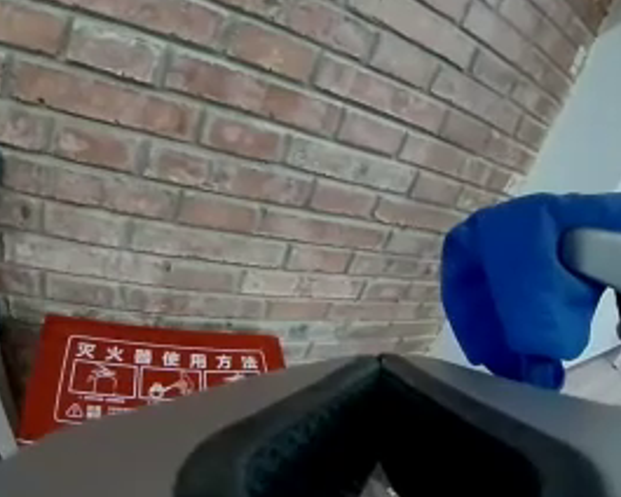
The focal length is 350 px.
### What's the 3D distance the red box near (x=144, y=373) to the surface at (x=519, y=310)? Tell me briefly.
About 0.482 metres.

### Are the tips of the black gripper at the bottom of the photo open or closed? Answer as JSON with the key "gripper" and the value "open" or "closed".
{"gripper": "closed"}

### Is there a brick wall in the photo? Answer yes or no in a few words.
Yes, there is.

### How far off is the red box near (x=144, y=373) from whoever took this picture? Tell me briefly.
Estimated at 0.482 metres.

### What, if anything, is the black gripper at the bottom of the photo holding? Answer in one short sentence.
It doesn't appear to be holding anything.

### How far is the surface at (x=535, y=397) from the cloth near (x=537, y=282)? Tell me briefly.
Close to 0.108 metres.

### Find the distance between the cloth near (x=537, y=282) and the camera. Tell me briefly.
Looks like 0.160 metres.

